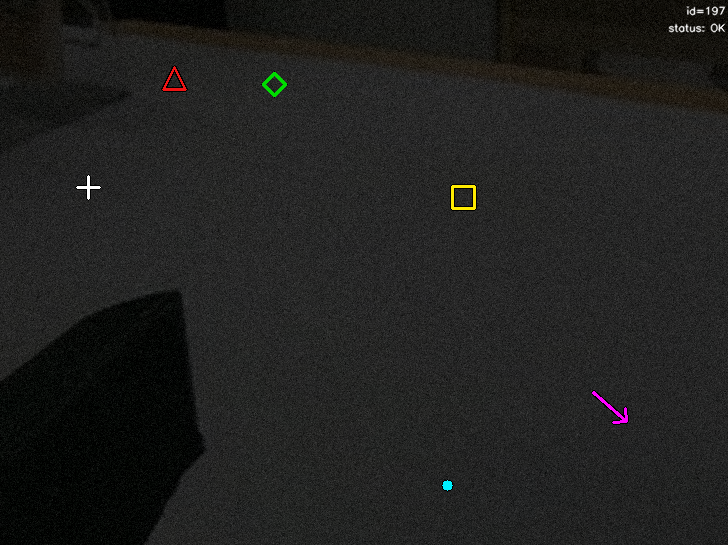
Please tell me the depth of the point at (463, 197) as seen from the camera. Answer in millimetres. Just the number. 320
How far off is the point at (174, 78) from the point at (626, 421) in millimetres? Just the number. 402
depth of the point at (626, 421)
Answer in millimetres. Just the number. 198
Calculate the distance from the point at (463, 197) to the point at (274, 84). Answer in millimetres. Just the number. 200
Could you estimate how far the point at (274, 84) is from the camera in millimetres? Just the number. 467
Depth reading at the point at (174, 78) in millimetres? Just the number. 495
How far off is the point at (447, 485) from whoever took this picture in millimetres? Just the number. 188
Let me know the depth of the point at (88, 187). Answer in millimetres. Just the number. 362
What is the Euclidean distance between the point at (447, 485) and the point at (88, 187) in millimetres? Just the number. 255
